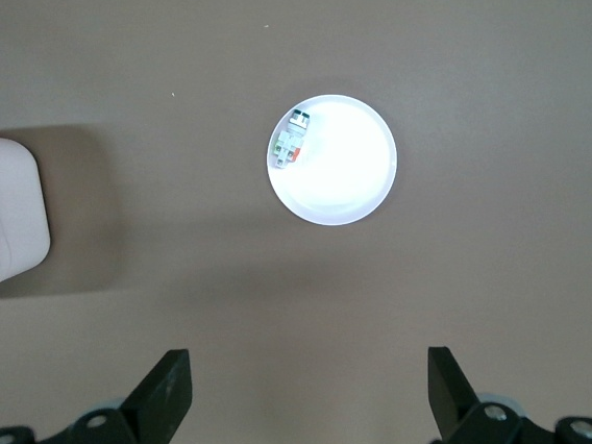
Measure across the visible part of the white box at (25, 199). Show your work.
Real size ~ 17.7 cm
Edge pixels: (25, 148), (25, 270)
Apparent size = 270 - 148 = 122 px
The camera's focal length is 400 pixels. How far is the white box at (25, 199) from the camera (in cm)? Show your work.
Distance = focal length * real size / apparent size = 400 * 17.7 / 122 = 58.0 cm
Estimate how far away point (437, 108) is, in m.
0.571
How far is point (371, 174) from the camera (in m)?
0.582
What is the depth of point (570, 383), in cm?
61.5
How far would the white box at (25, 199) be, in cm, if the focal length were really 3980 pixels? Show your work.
Distance = focal length * real size / apparent size = 3980 * 17.7 / 122 = 577.4 cm
